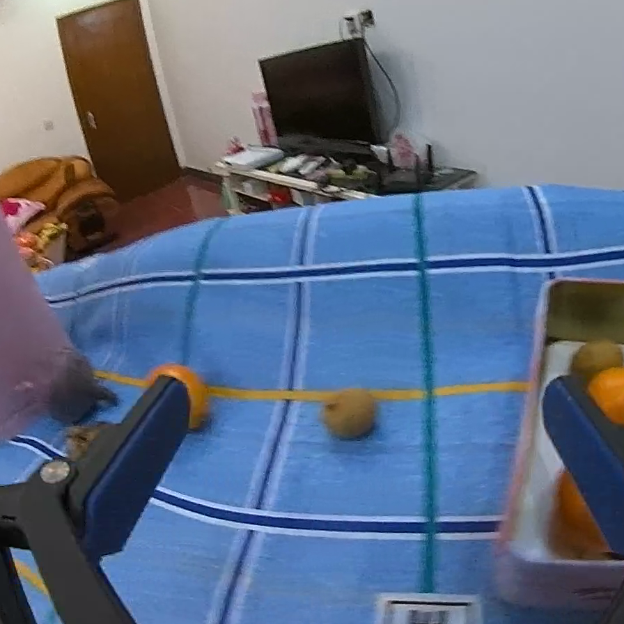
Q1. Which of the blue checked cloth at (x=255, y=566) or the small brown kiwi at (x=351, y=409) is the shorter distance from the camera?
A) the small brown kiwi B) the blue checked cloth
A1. B

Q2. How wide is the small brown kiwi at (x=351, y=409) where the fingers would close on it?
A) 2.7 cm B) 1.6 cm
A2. A

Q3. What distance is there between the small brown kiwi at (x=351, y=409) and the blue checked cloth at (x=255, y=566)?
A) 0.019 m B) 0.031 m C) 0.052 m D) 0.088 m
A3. D

